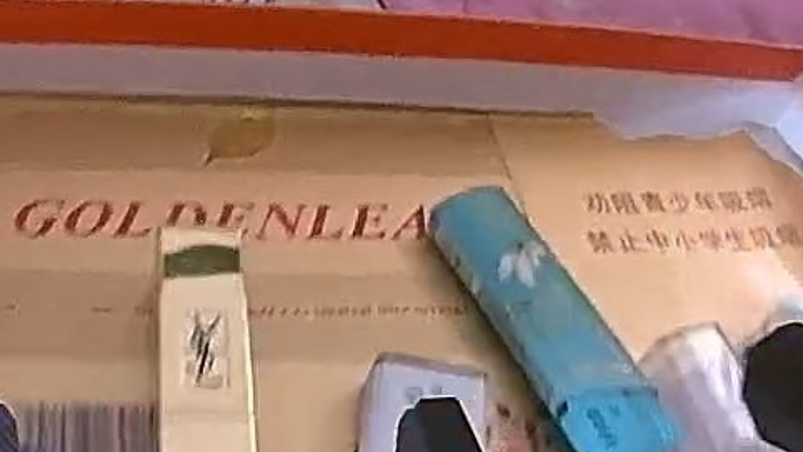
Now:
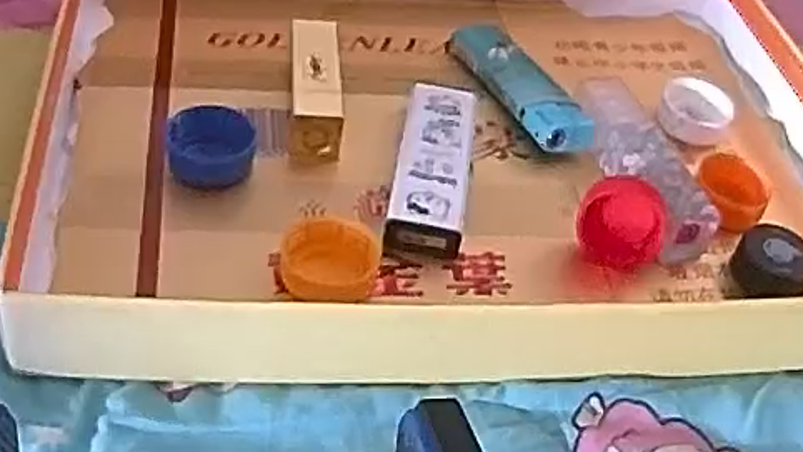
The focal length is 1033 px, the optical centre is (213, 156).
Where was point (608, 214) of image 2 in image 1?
out of view
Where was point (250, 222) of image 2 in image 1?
out of view
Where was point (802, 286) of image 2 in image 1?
out of view
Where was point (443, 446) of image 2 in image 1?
on the gripper
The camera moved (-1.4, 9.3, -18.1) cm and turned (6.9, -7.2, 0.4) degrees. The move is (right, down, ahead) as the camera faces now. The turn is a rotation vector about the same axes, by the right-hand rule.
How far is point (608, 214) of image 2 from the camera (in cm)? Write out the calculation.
In image 1: out of view, so can't triangulate
Depth by eye ~ 31.5 cm
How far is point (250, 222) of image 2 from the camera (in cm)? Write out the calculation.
In image 1: out of view, so can't triangulate
Depth by eye ~ 33.5 cm
